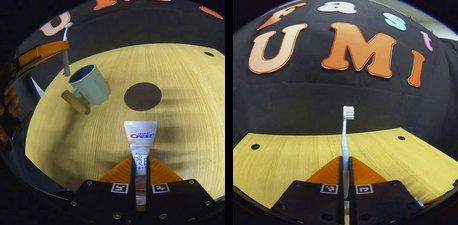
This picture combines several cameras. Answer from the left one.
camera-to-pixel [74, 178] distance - 191 mm
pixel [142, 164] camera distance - 114 mm
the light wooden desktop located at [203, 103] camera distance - 157 mm
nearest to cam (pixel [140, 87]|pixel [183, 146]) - pixel [183, 146]
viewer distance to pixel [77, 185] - 178 mm
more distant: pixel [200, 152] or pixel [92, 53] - pixel [92, 53]
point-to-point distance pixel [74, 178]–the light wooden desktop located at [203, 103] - 365 mm
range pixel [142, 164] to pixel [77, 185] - 191 mm
